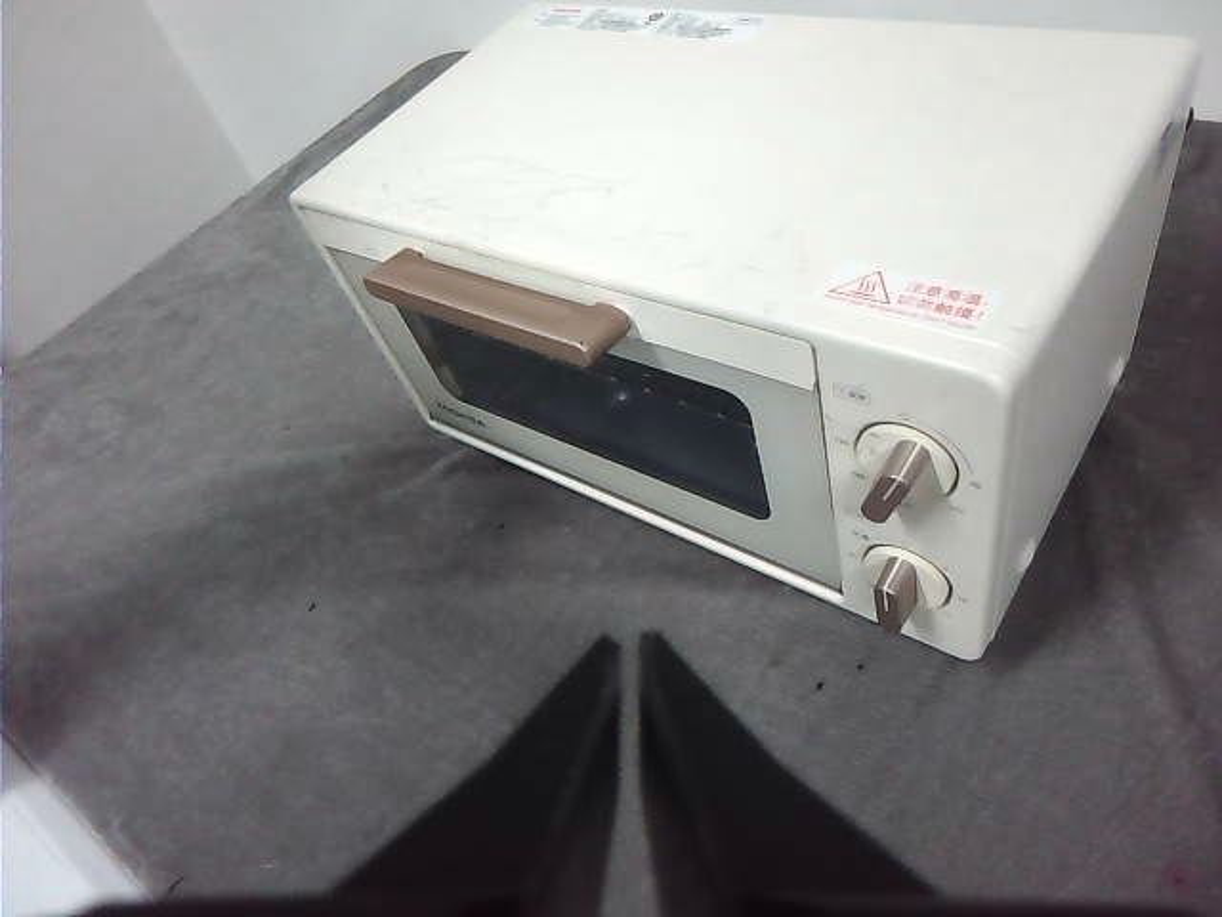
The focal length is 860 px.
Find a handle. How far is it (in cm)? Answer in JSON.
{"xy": [562, 329], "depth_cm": 33.8}
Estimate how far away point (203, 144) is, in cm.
145.6
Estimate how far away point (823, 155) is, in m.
0.35
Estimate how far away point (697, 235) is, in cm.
33.3
